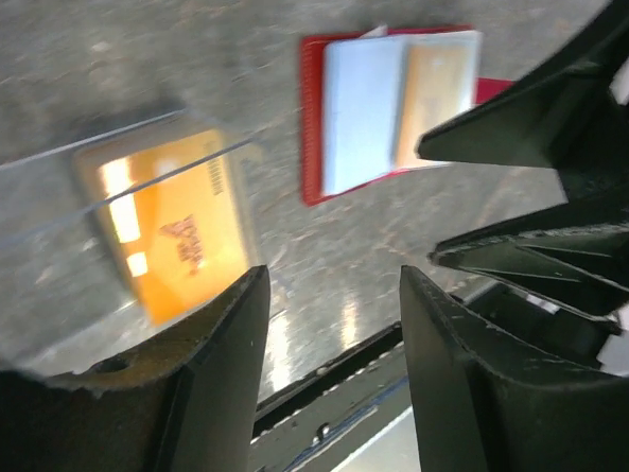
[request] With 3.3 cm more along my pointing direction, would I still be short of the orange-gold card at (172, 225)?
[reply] yes
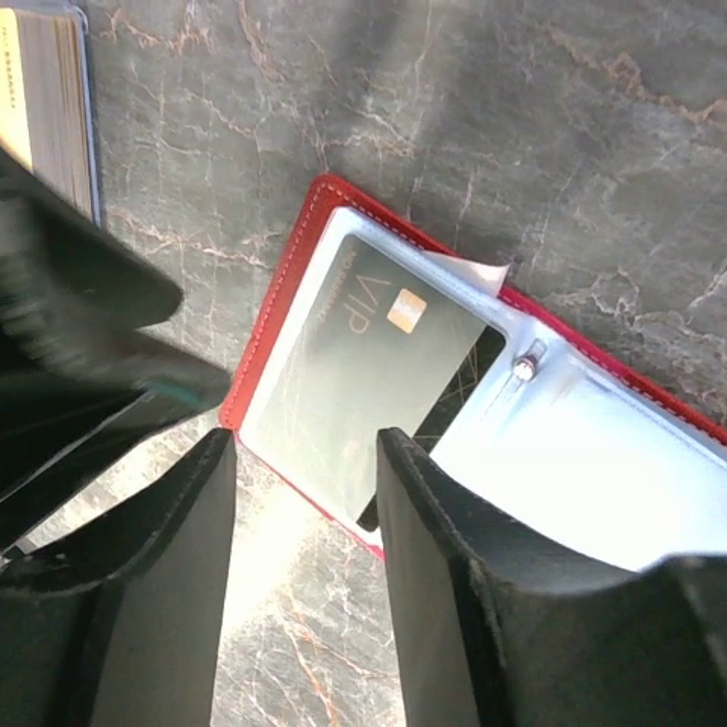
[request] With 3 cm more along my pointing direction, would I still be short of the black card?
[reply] yes
